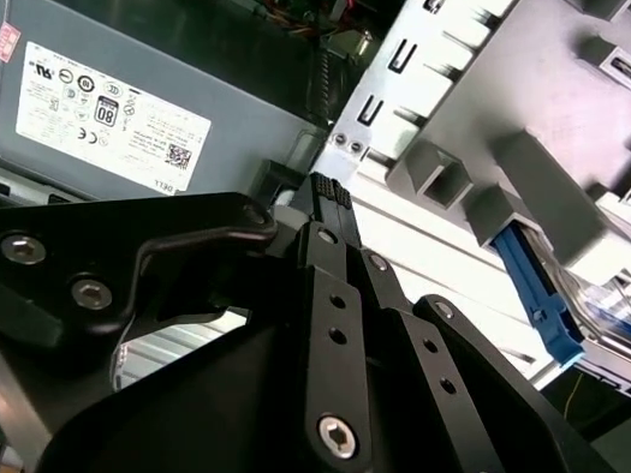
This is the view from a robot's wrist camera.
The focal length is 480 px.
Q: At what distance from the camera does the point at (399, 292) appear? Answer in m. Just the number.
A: 0.121
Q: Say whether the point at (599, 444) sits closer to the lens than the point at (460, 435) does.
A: No.
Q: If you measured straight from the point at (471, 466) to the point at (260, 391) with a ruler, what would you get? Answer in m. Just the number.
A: 0.033
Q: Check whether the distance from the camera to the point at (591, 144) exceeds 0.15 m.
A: Yes.
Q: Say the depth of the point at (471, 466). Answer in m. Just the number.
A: 0.069
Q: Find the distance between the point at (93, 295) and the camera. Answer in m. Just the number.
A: 0.071
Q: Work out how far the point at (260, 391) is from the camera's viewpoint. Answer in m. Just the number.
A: 0.076
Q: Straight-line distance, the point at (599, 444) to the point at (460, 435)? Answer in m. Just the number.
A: 2.217
